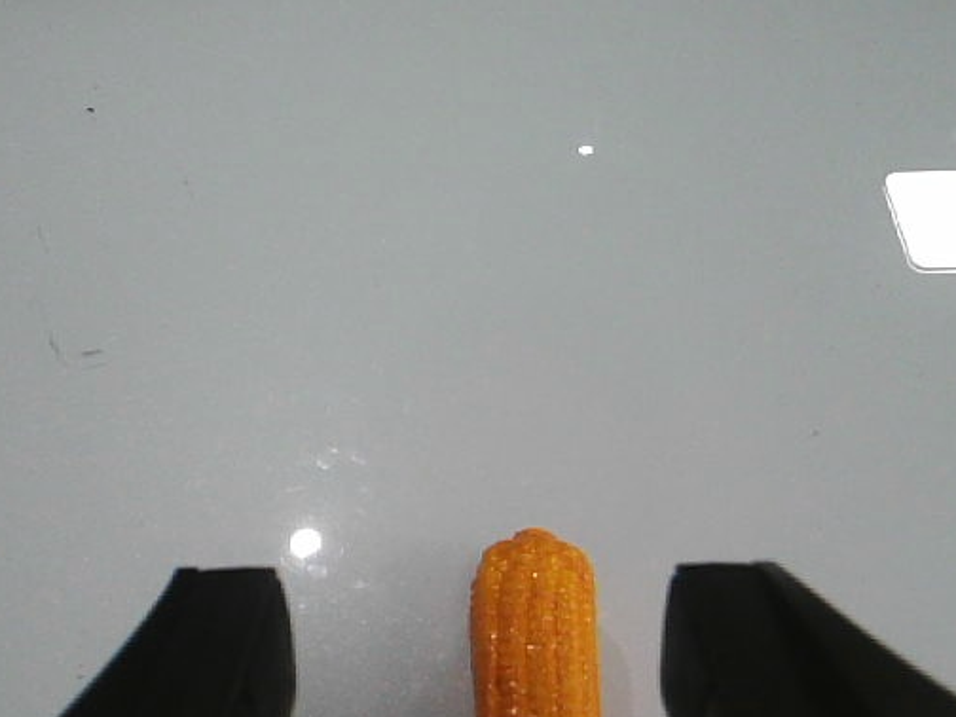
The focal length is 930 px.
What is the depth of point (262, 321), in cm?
48.8
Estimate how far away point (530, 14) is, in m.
0.662
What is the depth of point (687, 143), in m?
0.555
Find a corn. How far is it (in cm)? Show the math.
Position in the image: (533, 647)
Edge pixels: (476, 700), (597, 693)
Size in the image = √((597 − 476)² + (700 − 693)²) = 121 px
Real size ≈ 4.0 cm
Distance from the camera = focal length × real size / size in the image = 930 × 4.0 / 121 = 30.7 cm
